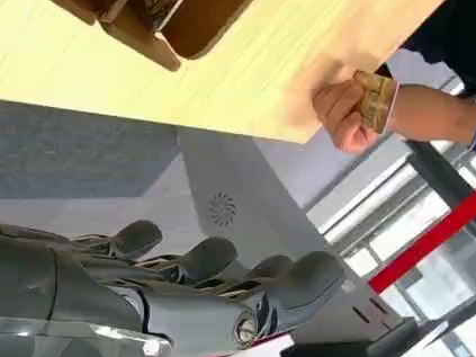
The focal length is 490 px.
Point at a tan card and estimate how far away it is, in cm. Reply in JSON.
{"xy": [380, 86], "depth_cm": 54.0}
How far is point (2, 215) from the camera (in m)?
1.757
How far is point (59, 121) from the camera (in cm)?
152.8
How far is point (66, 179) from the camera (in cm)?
179.2
